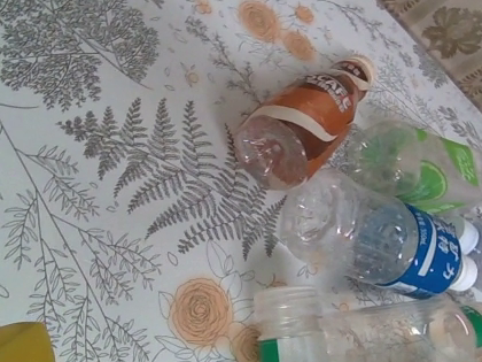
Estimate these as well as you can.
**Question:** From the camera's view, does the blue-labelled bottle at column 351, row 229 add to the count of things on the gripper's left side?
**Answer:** no

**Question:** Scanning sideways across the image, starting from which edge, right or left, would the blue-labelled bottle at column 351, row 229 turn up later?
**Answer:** left

